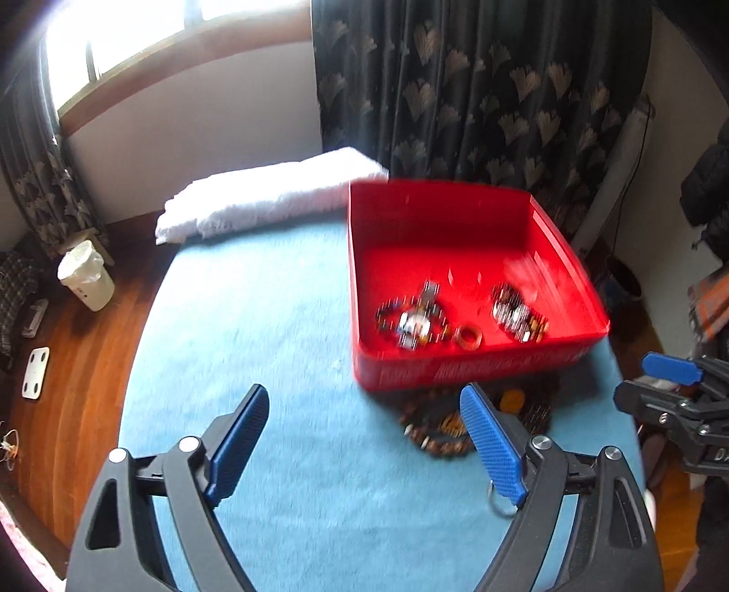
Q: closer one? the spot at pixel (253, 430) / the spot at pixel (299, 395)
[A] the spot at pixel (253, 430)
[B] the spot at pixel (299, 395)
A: [A]
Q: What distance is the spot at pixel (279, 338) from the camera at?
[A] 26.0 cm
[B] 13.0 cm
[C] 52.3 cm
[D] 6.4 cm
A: [A]
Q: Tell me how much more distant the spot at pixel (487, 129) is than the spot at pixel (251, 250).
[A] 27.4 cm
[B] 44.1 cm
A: [B]
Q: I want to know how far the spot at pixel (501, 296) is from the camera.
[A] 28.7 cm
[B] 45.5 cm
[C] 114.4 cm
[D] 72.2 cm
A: [A]
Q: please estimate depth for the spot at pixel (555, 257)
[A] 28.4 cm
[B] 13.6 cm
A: [A]
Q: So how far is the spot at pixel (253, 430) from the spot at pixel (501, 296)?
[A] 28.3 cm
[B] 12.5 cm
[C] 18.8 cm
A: [A]
